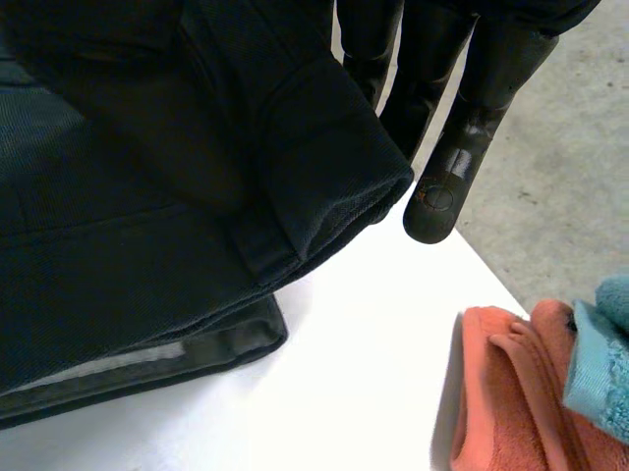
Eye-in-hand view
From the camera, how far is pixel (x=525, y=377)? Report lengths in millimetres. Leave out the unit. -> 255
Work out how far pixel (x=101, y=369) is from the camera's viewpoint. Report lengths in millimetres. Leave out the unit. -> 141
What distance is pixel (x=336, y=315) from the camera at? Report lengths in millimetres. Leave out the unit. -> 256
